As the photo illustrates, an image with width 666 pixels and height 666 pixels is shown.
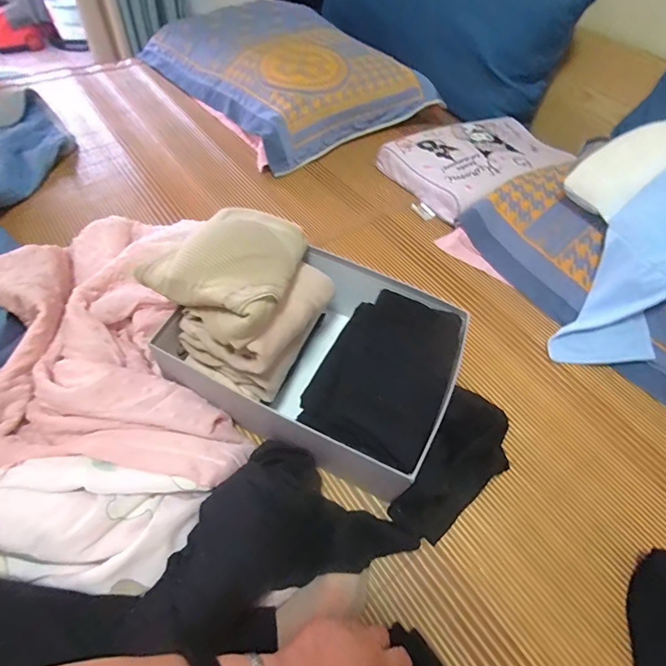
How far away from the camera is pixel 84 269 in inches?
23.64

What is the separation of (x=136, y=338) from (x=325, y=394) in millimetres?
269

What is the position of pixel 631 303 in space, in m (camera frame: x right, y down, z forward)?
(0.429, -0.043, 0.586)

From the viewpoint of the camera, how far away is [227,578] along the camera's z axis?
1.285 feet

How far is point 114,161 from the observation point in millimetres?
852

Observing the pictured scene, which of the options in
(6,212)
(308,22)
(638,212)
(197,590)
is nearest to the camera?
(197,590)

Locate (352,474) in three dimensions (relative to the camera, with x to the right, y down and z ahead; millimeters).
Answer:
(24, 175, 504)

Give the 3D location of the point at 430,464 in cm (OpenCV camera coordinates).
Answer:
(11.0, 14.9, 46.2)

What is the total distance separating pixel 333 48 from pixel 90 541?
3.417 feet

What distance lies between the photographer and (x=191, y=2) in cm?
147.8

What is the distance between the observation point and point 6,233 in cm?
70.0

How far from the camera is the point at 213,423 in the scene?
47.5 centimetres

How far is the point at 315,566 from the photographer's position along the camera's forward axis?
0.419m

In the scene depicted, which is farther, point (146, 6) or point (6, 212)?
point (146, 6)

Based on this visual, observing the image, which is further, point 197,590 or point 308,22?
point 308,22

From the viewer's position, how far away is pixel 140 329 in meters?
0.531

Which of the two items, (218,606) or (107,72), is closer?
(218,606)

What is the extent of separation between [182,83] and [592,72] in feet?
3.351

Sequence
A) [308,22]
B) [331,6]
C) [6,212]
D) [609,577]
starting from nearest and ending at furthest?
[609,577]
[6,212]
[308,22]
[331,6]

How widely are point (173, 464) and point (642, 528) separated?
1.782ft

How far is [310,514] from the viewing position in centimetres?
43.1

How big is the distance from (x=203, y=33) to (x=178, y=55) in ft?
0.282

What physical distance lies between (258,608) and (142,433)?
0.213m
